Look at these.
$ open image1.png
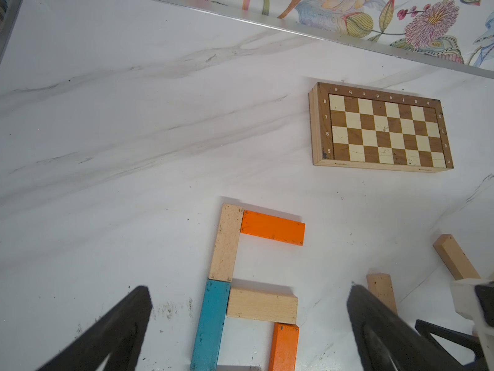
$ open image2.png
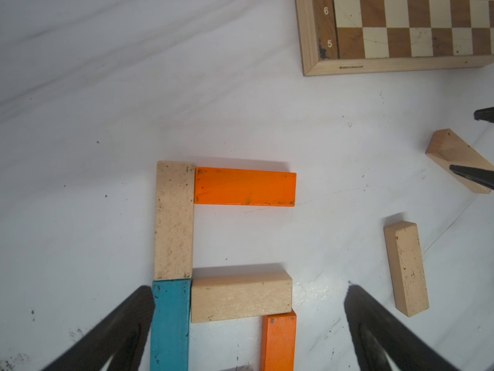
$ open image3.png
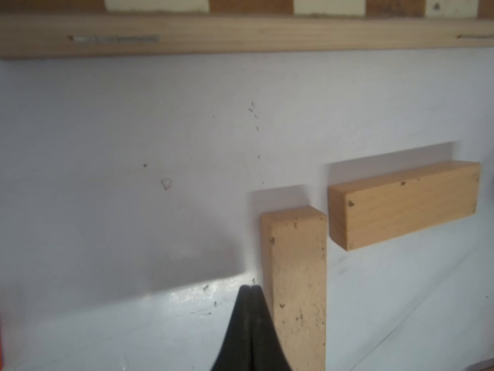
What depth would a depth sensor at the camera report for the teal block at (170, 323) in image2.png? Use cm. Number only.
17.1

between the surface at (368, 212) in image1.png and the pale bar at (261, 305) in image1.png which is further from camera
surface at (368, 212) in image1.png

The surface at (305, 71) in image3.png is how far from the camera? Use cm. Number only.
9.5

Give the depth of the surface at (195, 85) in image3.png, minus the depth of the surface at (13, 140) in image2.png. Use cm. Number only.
-7.1

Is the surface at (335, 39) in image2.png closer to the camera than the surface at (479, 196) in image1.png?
Yep

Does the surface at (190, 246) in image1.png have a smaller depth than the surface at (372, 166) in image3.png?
Nope

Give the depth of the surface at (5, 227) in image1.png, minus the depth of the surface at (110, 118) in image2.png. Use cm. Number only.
7.3

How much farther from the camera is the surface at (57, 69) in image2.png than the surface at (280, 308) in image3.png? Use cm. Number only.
6.2

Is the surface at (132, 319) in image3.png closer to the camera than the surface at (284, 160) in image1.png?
Yep

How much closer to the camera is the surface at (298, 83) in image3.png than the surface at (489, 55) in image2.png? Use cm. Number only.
11.5

